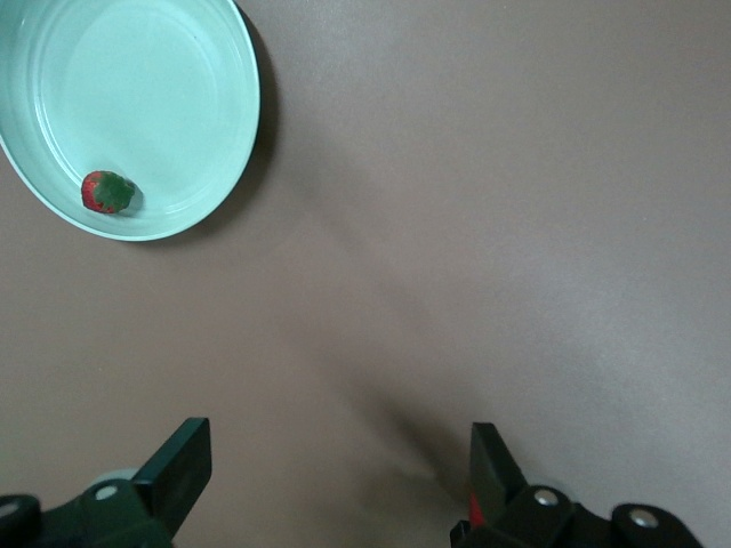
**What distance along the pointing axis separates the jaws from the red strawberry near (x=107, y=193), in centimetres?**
approx. 15.1 cm

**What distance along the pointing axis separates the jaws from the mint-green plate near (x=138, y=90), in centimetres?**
approx. 16.6 cm

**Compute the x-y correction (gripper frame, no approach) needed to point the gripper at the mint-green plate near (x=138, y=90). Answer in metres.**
left: 0.155 m and up: 0.183 m

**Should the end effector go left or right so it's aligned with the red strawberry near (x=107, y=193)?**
left

